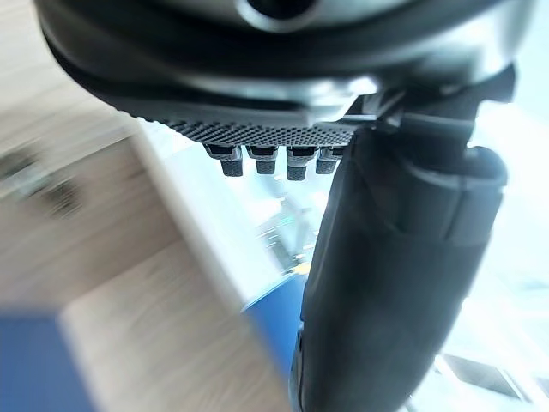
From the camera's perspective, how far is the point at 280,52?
0.127ft

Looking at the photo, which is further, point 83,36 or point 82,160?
point 82,160

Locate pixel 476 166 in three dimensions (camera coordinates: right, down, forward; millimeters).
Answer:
(32, -8, 43)

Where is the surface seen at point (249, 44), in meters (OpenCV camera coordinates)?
(-0.005, -0.026, 0.038)

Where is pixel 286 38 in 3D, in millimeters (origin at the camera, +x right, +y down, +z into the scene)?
(0, -26, 38)

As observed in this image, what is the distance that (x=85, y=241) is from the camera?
34.6 centimetres

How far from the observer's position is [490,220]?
43 mm

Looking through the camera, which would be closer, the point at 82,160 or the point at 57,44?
the point at 57,44

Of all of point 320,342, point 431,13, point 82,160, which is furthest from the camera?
point 82,160

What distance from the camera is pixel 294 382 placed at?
0.076 meters

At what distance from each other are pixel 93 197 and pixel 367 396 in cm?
34.4

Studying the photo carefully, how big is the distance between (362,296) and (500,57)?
0.153ft

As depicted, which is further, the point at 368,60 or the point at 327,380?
the point at 327,380

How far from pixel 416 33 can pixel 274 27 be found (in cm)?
2.0

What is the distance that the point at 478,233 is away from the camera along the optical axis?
43 mm

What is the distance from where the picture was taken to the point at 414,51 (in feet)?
0.123

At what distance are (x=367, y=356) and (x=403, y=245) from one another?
27 mm

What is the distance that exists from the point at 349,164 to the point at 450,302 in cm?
3.2

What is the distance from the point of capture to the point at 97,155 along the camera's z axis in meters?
0.261

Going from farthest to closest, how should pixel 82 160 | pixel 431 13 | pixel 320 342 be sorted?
pixel 82 160 > pixel 320 342 > pixel 431 13

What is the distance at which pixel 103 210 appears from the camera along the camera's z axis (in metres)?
0.320

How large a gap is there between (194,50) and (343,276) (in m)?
0.047

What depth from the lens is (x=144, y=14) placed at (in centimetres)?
3.7
